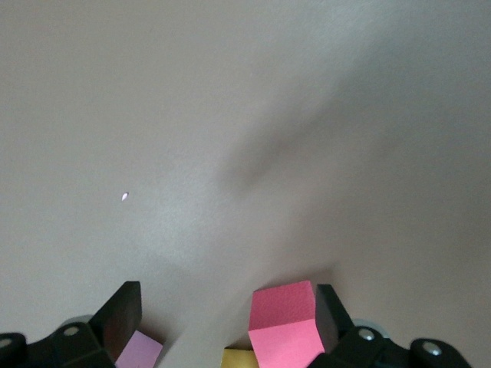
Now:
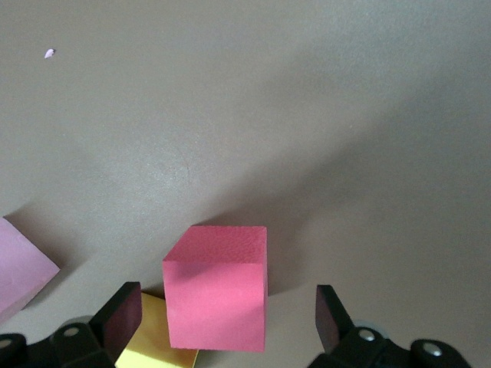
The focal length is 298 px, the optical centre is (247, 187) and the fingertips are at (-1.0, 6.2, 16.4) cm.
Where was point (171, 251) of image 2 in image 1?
[250, 321]
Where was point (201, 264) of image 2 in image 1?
[275, 328]
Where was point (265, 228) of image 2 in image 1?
[309, 282]
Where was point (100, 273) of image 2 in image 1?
[193, 341]
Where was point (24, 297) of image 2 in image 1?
out of view
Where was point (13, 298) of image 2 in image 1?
out of view
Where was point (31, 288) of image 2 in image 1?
[150, 365]
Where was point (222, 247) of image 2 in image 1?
[284, 308]
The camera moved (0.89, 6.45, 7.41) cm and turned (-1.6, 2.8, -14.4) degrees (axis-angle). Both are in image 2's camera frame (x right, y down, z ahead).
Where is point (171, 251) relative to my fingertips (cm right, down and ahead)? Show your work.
Match in image 1: (250, 321)
Lens distortion: small
Corrected for the turn = (250, 321) rotated by (1.6, -2.8, 14.4) degrees = (204, 306)
Disparity in y = 306 - 251 = 55 px
Pixels from centre = 306 - 187 = 119 px
Depth = (focal length · move down - pixels from centre · move ahead) / disparity = (298 · 6.45 - 119 · 7.41) / 55 = (1922.1 - 881.79) / 55 = 1040.31 / 55 = 18.9 cm
Right of the camera = (x - centre x) · depth / focal length = (171 - 247) · 18.9 / 298 = -4.8 cm
Down from the camera = (y - centre y) · depth / focal length = (251 - 187) · 18.9 / 298 = 4.1 cm
Offset = (right, down, depth) - fingertips = (-4.8, 4.1, 18.9) - (-1.0, 6.2, 16.4) = (-3.8, -2.1, 2.5) cm
Would the fingertips close on that exact spot? no
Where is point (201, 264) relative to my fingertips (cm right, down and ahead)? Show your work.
Match in image 1: (275, 328)
Lens distortion: small
Corrected for the turn = (275, 328) rotated by (1.6, -2.8, 14.4) degrees = (226, 319)
Disparity in y = 319 - 264 = 55 px
Pixels from centre = 319 - 187 = 132 px
Depth = (focal length · move down - pixels from centre · move ahead) / disparity = (298 · 6.45 - 132 · 7.41) / 55 = (1922.1 - 978.12) / 55 = 943.98 / 55 = 17.2 cm
Right of the camera = (x - centre x) · depth / focal length = (201 - 247) · 17.2 / 298 = -2.7 cm
Down from the camera = (y - centre y) · depth / focal length = (264 - 187) · 17.2 / 298 = 4.4 cm
Offset = (right, down, depth) - fingertips = (-2.7, 4.4, 17.2) - (-1.0, 6.2, 16.4) = (-1.7, -1.8, 0.8) cm
Would the fingertips close on that exact spot? maybe
